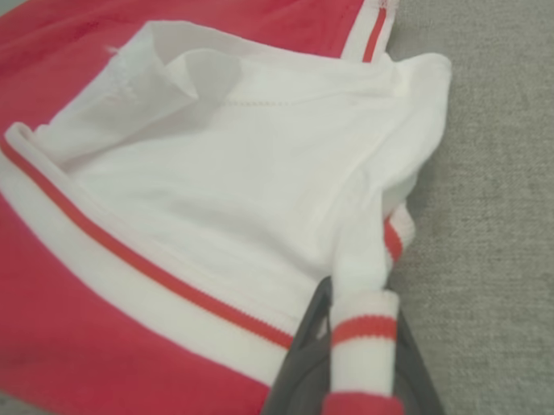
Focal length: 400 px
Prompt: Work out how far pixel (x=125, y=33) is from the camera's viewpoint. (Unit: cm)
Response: 20.8

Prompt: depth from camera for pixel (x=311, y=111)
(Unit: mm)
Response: 133

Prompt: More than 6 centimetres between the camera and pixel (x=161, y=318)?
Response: yes

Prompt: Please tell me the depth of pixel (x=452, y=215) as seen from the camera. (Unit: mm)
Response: 101

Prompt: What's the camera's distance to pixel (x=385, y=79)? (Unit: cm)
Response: 13.6

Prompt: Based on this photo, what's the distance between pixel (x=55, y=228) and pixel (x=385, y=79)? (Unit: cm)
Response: 11.0

